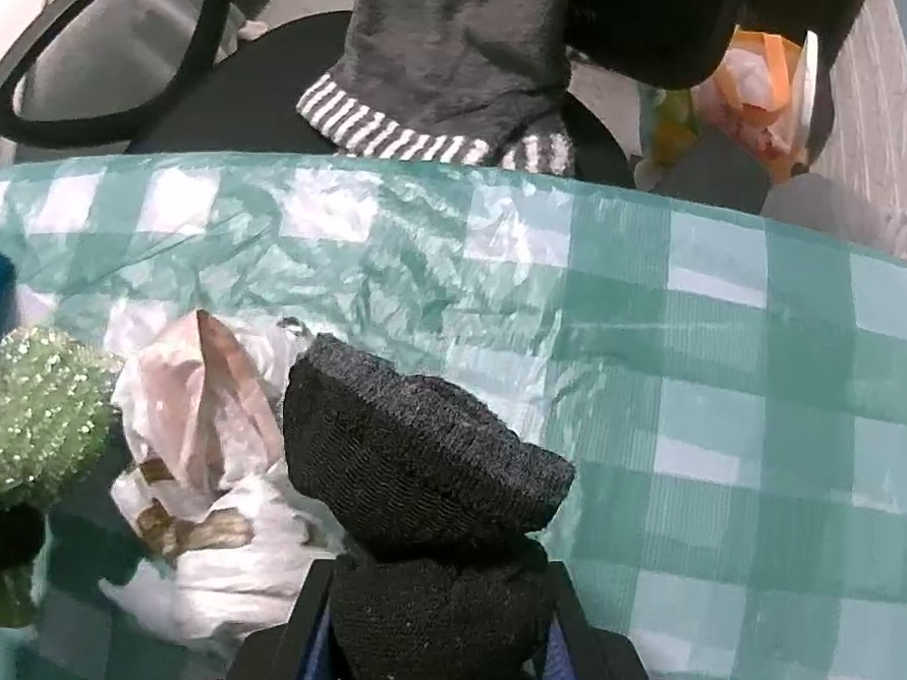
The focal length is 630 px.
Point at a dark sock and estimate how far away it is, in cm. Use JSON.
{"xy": [414, 466], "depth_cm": 8.9}
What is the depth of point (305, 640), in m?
0.090
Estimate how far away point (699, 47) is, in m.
0.295
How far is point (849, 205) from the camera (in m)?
0.496
